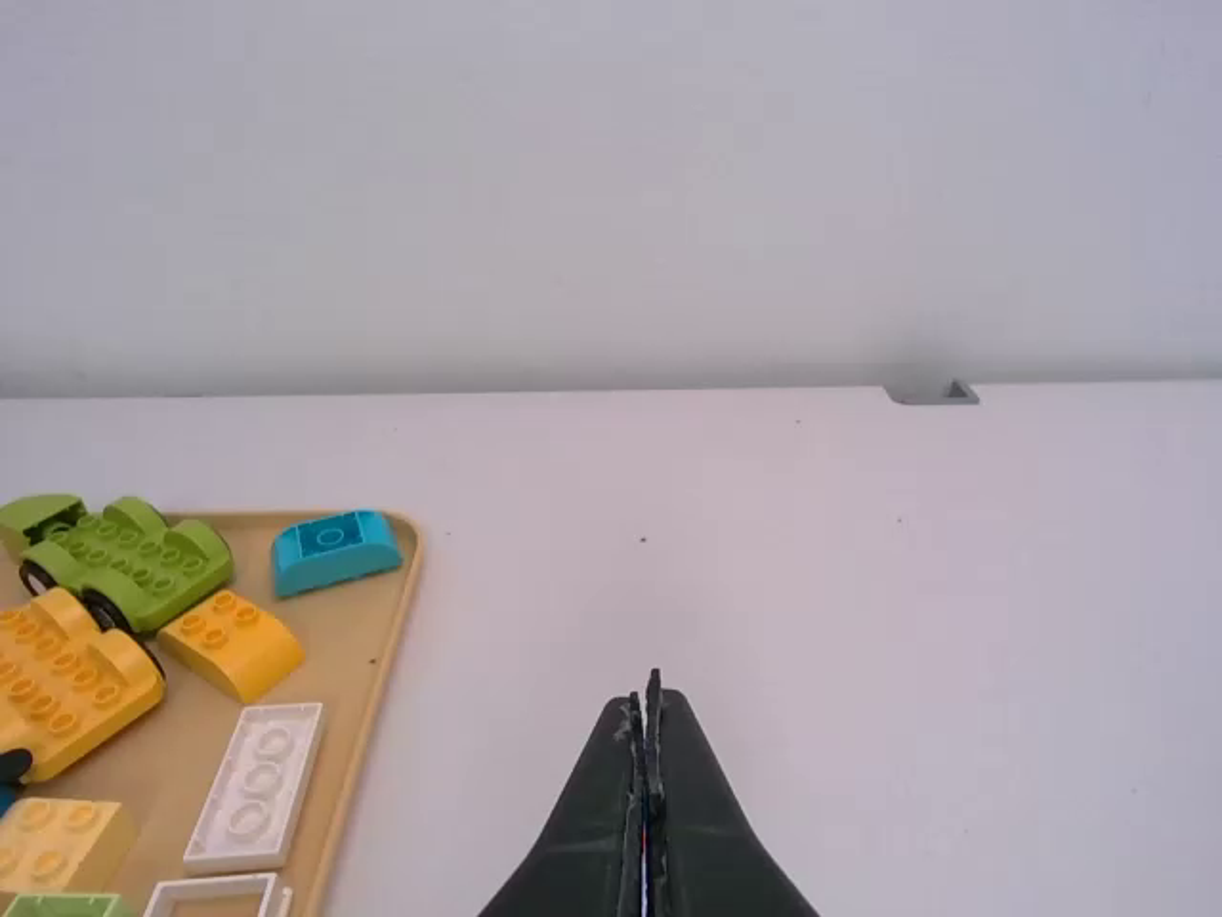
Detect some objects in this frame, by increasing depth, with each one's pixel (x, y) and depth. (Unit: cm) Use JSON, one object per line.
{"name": "light yellow toy brick", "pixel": [46, 845], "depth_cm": 25.0}
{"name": "white toy brick", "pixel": [247, 820], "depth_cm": 26.5}
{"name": "wooden tray", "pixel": [163, 767], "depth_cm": 29.5}
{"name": "orange toy brick", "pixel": [67, 684], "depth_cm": 30.2}
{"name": "orange toy brick", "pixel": [233, 644], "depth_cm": 32.3}
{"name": "green toy brick", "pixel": [132, 570], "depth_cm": 35.9}
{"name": "green toy brick", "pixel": [23, 522], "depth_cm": 37.4}
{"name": "blue toy brick", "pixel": [356, 543], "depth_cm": 38.1}

